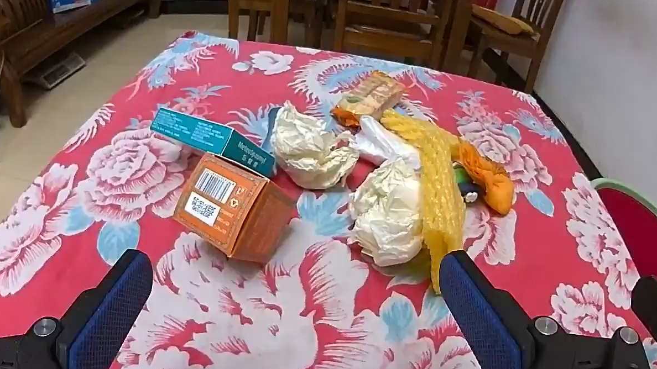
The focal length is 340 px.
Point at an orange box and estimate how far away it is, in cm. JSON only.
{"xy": [240, 211], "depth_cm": 16.6}
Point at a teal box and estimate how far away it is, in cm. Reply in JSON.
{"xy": [200, 133], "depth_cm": 21.5}
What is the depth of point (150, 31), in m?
2.189
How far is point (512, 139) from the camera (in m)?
0.350
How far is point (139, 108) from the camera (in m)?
0.338
